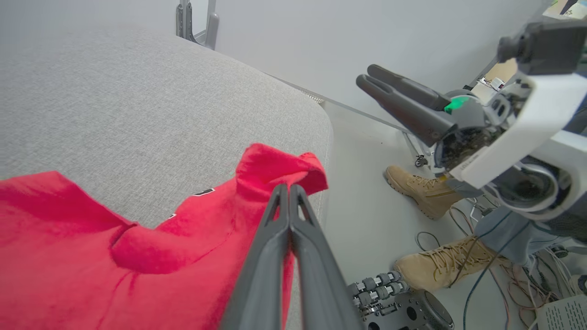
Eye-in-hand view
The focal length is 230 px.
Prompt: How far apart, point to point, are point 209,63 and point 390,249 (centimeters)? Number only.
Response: 64.0

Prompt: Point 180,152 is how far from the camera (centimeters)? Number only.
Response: 23.4

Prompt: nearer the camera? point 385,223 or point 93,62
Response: point 93,62

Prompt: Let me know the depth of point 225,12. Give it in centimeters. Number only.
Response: 64.9

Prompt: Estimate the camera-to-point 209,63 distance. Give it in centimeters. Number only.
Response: 35.9

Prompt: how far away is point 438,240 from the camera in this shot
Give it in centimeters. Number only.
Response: 71.6

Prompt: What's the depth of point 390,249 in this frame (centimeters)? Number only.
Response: 62.6

